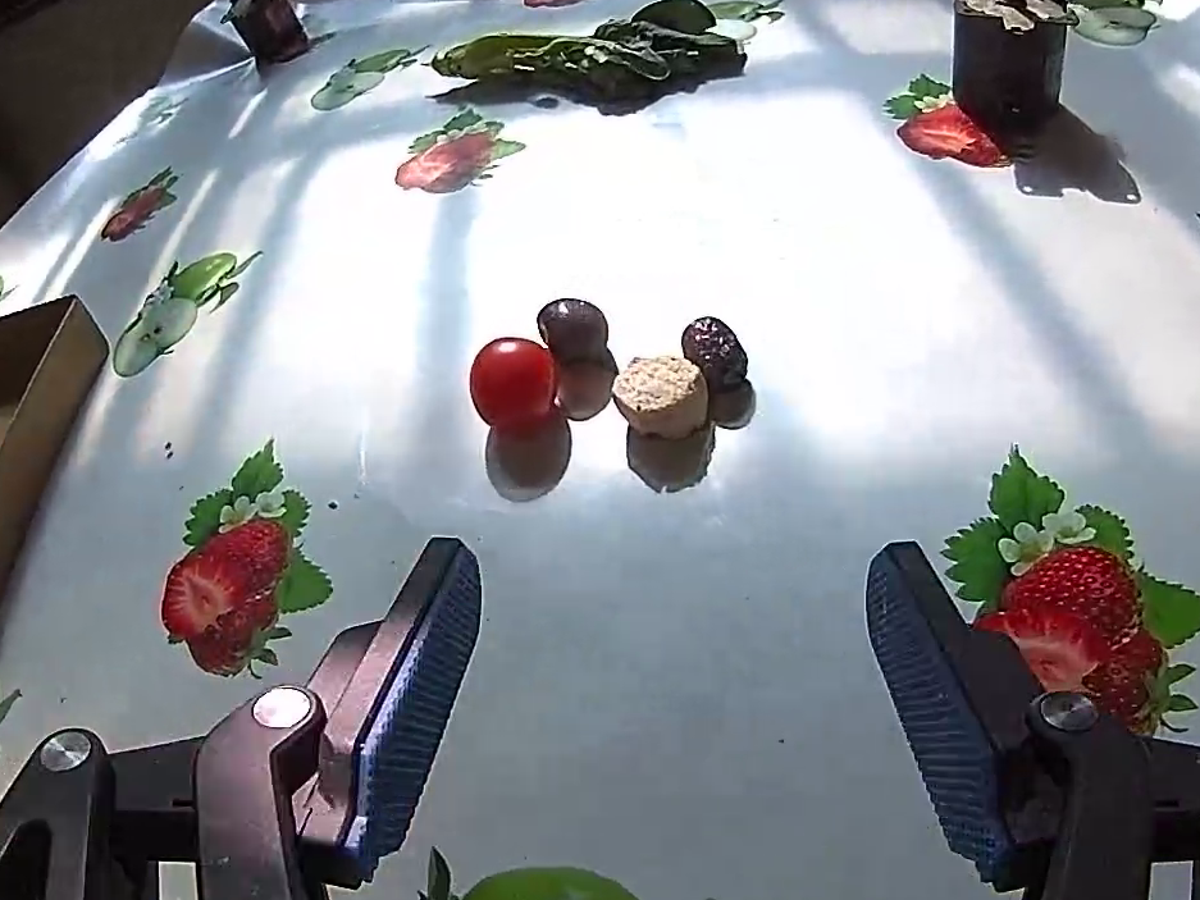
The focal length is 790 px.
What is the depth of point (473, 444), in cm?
25.8
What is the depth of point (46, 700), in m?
0.198
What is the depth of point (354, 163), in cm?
42.1
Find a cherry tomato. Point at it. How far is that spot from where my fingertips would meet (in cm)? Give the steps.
Where the fingertips would meet: pixel (675, 564), depth ≈ 12.9 cm
Cherry tomato: pixel (514, 384), depth ≈ 24.5 cm
Ahead = object depth − fingertip depth = 24.5 − 12.9 = 11.6 cm
Right of the fingertips ≈ -5.0 cm
Down from the fingertips ≈ -2.5 cm
Straight-line distance = √(ahead² + right² + down²) = √(11.6² + (-5.0)² + (-2.5)²) = 12.9 cm
